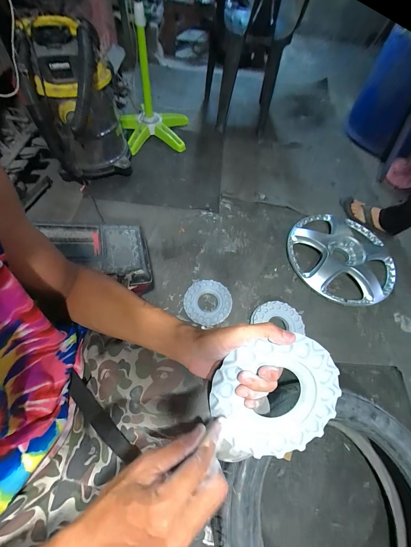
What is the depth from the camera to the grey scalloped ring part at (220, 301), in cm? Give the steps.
Edge pixels: (182, 303), (232, 303)
True size across the line of sight ≈ 17.5 cm
Apparent size = 232 - 182 = 50 px
Focal length ≈ 230 px
Distance = focal length · true size / apparent size = 230 · 17.5 / 50 = 80.5 cm
